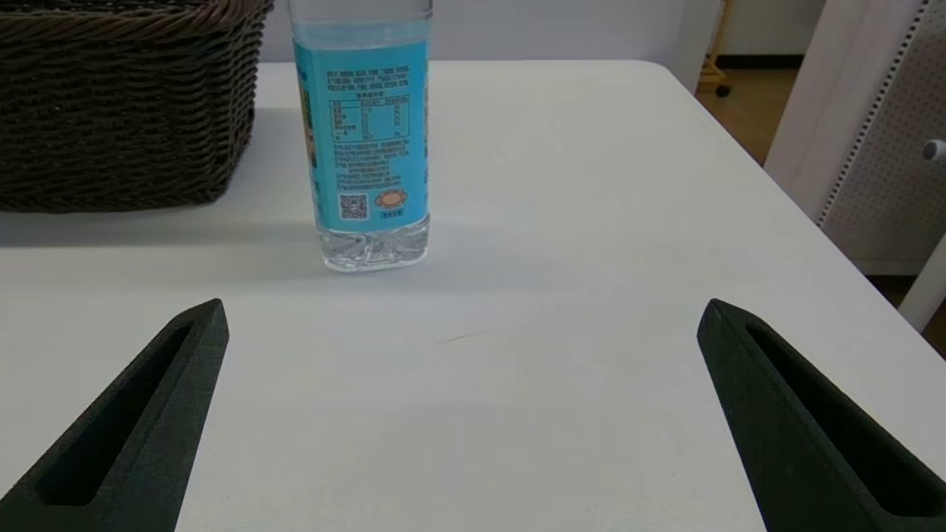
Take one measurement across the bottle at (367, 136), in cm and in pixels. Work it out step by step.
Real size ≈ 5.1 cm
Edges: (306, 136), (427, 136)
Apparent size = 427 - 306 = 121 px
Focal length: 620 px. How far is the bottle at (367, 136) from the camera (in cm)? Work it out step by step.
Distance from the camera = focal length · real size / apparent size = 620 · 5.1 / 121 = 26.1 cm
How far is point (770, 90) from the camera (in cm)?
241.6
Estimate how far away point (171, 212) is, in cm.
35.1
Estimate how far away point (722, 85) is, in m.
2.470
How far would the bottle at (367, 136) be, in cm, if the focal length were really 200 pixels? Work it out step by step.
Distance from the camera = focal length · real size / apparent size = 200 · 5.1 / 121 = 8.4 cm
